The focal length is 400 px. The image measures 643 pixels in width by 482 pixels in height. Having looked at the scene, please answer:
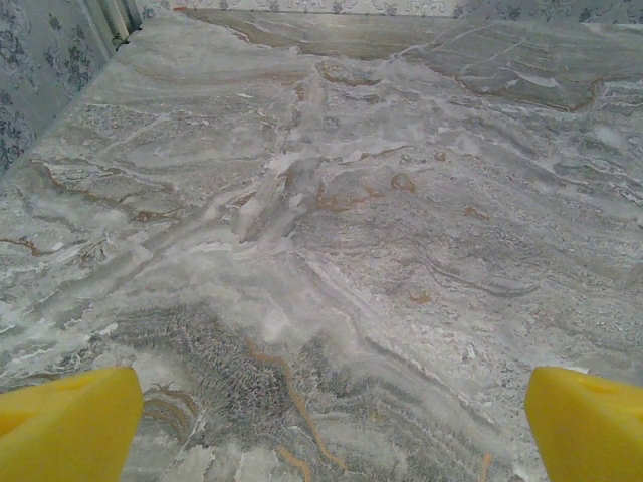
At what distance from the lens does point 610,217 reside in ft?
0.659

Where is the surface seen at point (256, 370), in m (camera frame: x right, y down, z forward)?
(-0.025, 0.051, 0.156)

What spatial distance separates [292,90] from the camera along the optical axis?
279mm

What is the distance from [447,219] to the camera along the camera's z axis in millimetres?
202

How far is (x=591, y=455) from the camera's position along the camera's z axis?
6.8 centimetres

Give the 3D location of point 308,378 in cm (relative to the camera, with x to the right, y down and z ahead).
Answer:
(-0.4, 5.3, 15.3)

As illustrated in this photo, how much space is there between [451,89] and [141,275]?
0.233 meters

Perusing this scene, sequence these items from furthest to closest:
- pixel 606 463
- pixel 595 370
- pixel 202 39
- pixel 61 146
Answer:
pixel 202 39, pixel 61 146, pixel 595 370, pixel 606 463

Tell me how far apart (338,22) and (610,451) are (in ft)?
1.190

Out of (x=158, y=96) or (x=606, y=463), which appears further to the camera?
(x=158, y=96)

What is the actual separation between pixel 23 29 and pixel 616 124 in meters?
0.448

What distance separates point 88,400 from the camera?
73 mm

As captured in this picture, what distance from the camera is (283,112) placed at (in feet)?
0.860

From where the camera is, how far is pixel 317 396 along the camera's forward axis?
0.149 m

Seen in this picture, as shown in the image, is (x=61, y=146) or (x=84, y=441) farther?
(x=61, y=146)

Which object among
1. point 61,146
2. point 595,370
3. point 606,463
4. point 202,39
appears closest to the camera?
point 606,463

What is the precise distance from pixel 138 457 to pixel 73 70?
364 mm

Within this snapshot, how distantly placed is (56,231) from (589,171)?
292 millimetres

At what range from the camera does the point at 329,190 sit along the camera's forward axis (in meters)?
0.216

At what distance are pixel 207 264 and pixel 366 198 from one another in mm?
89

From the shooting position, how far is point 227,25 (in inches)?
13.69

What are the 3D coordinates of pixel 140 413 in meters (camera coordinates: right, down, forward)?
(-0.042, 0.040, 0.091)

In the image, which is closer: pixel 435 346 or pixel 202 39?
pixel 435 346
